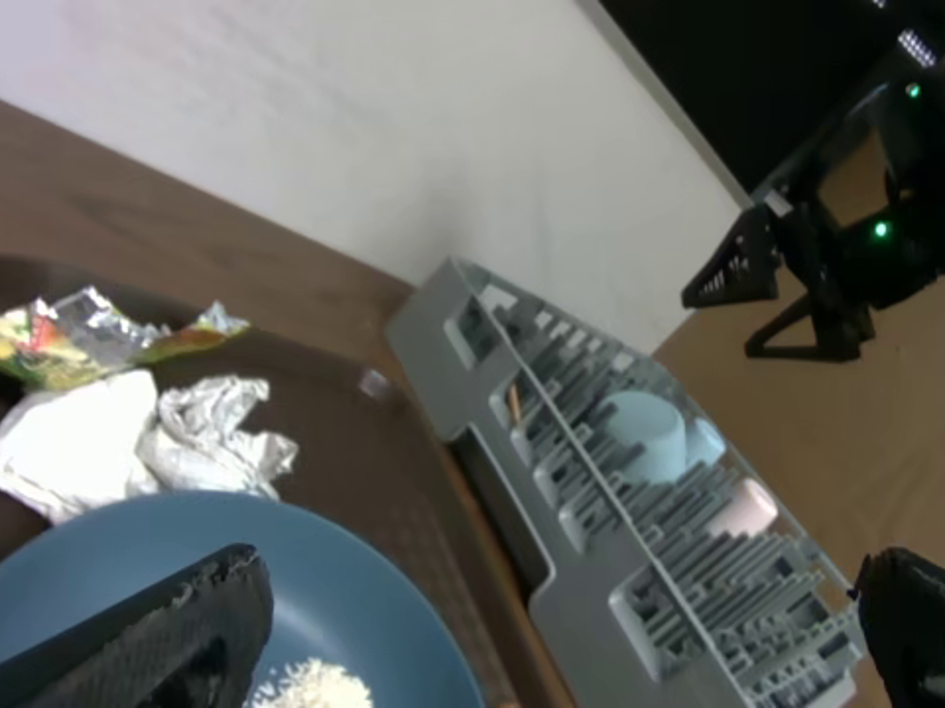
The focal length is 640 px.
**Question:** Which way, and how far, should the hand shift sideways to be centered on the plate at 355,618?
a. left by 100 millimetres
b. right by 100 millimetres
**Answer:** a.

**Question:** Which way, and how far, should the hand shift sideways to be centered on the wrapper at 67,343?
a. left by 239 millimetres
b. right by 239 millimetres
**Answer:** a.

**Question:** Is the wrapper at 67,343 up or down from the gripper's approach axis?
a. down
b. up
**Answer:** a.

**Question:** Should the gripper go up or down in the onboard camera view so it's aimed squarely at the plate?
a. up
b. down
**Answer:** b.

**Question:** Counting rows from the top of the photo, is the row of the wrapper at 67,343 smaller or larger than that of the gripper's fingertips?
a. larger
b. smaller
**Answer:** b.

